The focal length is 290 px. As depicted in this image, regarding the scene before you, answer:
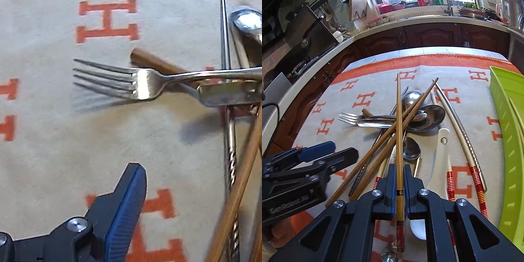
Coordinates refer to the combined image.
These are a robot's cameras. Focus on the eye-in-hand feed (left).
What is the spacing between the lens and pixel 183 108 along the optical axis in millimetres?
175

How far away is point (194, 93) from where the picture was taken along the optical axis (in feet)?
0.588

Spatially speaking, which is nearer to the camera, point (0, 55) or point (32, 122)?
point (32, 122)

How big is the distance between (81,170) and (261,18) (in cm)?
18.0

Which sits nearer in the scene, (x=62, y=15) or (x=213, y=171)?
(x=213, y=171)

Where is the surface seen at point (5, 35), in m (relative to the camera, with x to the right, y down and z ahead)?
(-0.103, -0.069, 0.203)

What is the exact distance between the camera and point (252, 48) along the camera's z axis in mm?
186

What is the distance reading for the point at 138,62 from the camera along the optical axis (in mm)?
186

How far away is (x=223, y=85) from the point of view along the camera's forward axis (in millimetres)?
153

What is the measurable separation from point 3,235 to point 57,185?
0.242 ft

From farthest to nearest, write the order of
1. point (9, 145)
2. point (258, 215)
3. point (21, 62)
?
point (21, 62) → point (9, 145) → point (258, 215)

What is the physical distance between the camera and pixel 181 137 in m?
0.167

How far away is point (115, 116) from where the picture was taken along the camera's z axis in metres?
0.174

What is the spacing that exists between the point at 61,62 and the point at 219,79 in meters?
0.107

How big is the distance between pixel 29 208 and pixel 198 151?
0.104 metres

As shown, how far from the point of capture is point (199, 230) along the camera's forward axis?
5.71 inches

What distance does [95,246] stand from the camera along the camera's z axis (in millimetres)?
82

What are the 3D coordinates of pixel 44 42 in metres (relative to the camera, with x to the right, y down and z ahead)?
(-0.066, -0.062, 0.199)

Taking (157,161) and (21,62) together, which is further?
(21,62)

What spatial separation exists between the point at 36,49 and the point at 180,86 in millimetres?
108

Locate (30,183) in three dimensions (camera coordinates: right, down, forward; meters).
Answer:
(-0.059, 0.031, 0.158)

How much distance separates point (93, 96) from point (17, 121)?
0.053 meters

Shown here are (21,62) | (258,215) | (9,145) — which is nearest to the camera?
(258,215)
